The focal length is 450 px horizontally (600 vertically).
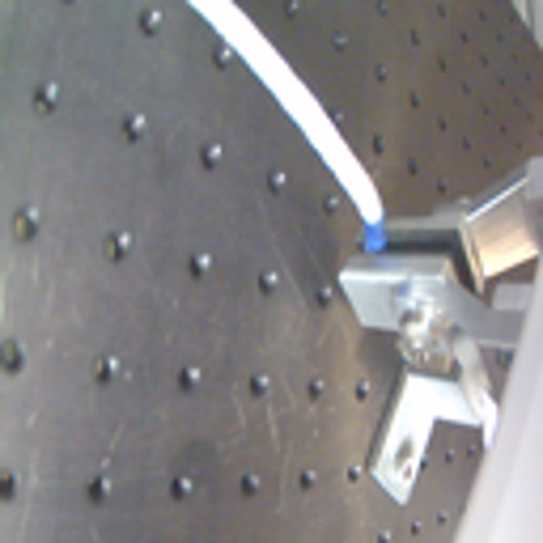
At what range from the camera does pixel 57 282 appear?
0.103 metres

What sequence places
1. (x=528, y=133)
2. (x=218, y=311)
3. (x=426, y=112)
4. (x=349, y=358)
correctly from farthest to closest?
(x=528, y=133) > (x=426, y=112) > (x=349, y=358) > (x=218, y=311)

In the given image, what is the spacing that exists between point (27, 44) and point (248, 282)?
8.2cm

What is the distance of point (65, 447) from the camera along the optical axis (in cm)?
10.3

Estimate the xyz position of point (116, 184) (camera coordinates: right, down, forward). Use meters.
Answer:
(-0.040, -0.017, 0.112)

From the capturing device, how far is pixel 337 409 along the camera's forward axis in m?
0.159

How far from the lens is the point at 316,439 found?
15.3 centimetres

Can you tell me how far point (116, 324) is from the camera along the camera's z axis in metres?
0.112

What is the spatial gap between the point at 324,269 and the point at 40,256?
9.4cm

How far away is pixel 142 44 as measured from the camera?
11.6 cm

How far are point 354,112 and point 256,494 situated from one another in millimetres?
111

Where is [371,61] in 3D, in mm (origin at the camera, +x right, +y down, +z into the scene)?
(43, -65, 174)

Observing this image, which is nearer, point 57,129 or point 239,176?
point 57,129

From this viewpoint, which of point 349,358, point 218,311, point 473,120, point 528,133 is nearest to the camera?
point 218,311

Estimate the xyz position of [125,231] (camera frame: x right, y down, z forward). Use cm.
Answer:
(-3.8, -0.8, 11.4)

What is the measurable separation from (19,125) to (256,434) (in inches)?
3.81

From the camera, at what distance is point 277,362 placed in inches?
5.63

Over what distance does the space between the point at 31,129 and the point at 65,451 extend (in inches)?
2.43

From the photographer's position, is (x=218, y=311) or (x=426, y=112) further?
(x=426, y=112)

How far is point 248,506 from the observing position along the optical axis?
135 mm

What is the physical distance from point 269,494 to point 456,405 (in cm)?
8.6

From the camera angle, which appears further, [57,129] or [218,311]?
[218,311]

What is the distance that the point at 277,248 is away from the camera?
0.471ft
